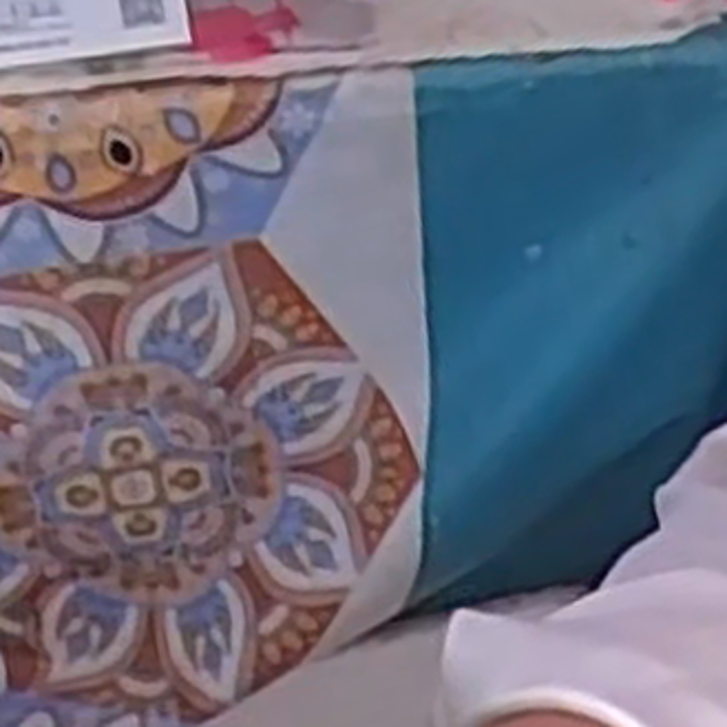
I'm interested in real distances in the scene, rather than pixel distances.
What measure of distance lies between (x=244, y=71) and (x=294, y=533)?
252 millimetres

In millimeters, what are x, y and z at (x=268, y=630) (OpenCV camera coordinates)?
(-51, 143, 937)

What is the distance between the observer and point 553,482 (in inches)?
36.81

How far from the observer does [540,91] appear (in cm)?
83.7

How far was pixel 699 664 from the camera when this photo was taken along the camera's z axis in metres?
0.291

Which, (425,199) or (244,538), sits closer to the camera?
(425,199)

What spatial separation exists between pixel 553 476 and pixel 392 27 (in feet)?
0.833

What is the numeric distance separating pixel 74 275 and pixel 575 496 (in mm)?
293

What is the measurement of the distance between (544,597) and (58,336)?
0.372 m

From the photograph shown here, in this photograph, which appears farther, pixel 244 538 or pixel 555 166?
pixel 244 538

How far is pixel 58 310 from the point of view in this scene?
85.9 centimetres

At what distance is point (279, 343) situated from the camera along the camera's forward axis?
35.43 inches

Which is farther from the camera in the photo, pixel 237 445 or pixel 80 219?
pixel 237 445

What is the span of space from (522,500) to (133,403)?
0.704 ft

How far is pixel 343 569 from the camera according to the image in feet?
3.034

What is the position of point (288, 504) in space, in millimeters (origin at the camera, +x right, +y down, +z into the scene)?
(-40, 76, 942)

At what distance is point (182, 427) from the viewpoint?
0.918 metres

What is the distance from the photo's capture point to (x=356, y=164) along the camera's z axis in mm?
845

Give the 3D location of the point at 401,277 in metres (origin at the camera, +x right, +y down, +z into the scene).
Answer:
(0.019, -0.044, 0.887)

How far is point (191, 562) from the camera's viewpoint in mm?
959

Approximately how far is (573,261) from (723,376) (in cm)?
11.0
